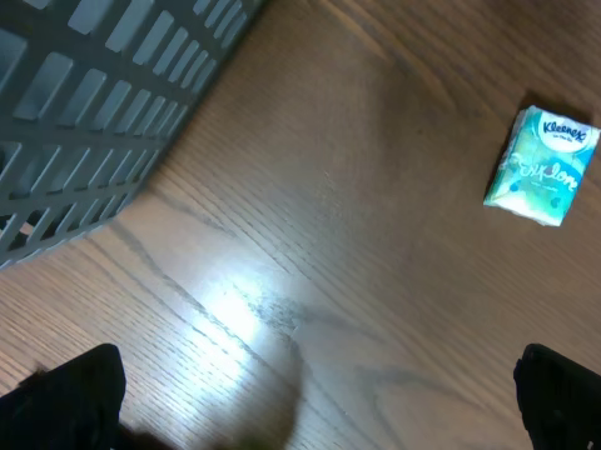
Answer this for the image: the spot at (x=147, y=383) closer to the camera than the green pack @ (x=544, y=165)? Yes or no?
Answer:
No.
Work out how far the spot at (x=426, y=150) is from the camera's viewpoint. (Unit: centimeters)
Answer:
31.3 cm.
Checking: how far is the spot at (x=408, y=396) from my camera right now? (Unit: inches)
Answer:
13.1 in.
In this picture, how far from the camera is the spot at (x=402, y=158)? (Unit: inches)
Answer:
12.4 in.
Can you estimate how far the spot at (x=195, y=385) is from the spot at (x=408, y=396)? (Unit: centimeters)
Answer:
18.1 cm.
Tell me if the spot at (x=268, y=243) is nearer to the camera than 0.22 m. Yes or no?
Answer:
No.
